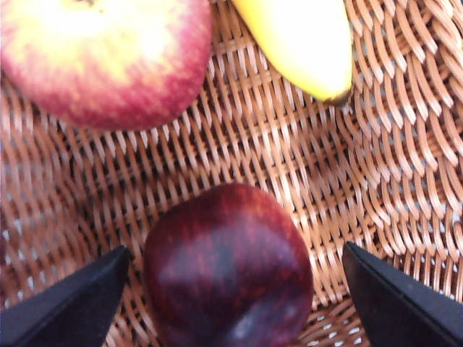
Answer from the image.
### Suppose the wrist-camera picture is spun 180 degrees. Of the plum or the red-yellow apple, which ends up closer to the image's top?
the plum

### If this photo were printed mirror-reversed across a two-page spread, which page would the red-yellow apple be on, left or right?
right

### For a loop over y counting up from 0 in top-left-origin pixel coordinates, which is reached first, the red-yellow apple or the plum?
the red-yellow apple

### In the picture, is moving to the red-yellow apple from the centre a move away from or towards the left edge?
towards

